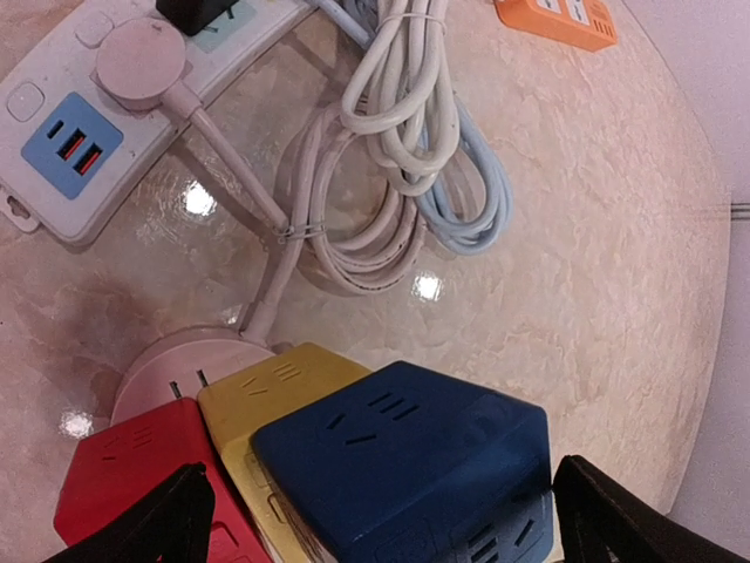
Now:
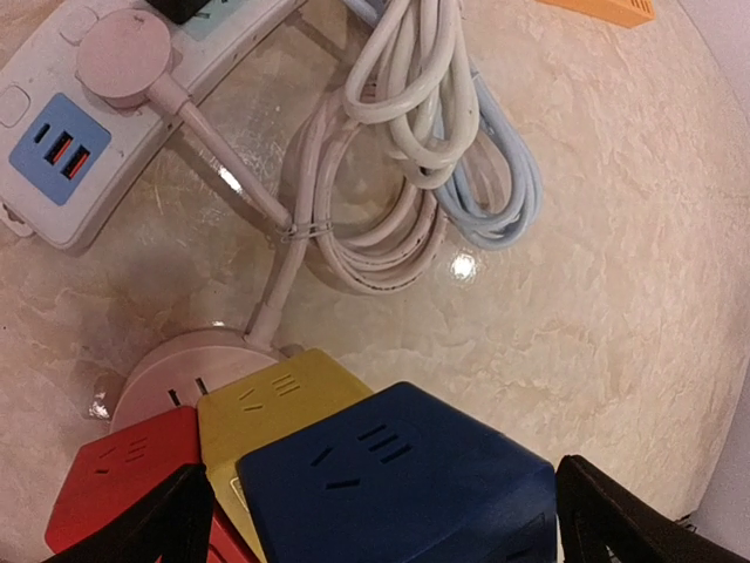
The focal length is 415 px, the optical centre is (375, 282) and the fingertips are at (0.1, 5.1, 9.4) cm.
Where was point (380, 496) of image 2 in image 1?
[399, 446]
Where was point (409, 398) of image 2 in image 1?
[409, 371]
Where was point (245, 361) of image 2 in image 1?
[244, 354]
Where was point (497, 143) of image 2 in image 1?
[472, 157]
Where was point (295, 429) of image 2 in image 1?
[306, 403]
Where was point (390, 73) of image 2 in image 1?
[382, 89]
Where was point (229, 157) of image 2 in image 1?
[234, 160]
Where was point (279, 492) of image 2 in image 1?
[301, 454]
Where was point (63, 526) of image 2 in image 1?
[73, 510]
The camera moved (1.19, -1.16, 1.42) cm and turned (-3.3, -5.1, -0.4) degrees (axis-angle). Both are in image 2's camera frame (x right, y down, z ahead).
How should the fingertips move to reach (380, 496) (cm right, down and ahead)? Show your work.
In image 1: (399, 446)
Lens distortion: too large to triangulate
Estimated depth ≈ 7.7 cm
Right of the camera ≈ 0.1 cm
Down from the camera ≈ 4.3 cm
From the fingertips = (right, down, depth) − fingertips = (0.1, 4.3, 7.7) − (0.1, 5.1, 9.4) = (0.0, -0.8, -1.7) cm
Between the fingers? maybe
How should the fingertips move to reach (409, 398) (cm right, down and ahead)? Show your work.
In image 1: (409, 371)
Lens distortion: small
With the camera's turn undone = (409, 371) rotated by (3.3, 5.1, 0.4) degrees = (445, 347)
Parallax in y = 347 − 398 = -51 px
Pixels from centre = 347 − 282 = 65 px
Depth = (focal length × move down − pixels from centre × move ahead) ÷ parallax = (415 × (-1.16) − 65 × 1.42) ÷ (-51) = (-481.4 − 92.3) ÷ (-51) = -573.7 ÷ (-51) = 11.2 cm
Right of the camera = (x − centre x) × depth ÷ focal length = (409 − 375) × 11.2 ÷ 415 = 0.9 cm
Down from the camera = (y − centre y) × depth ÷ focal length = (398 − 282) × 11.2 ÷ 415 = 3.1 cm
From the fingertips = (right, down, depth) − fingertips = (0.9, 3.1, 11.2) − (0.1, 5.1, 9.4) = (0.8, -2.0, 1.8) cm
Between the fingers? no
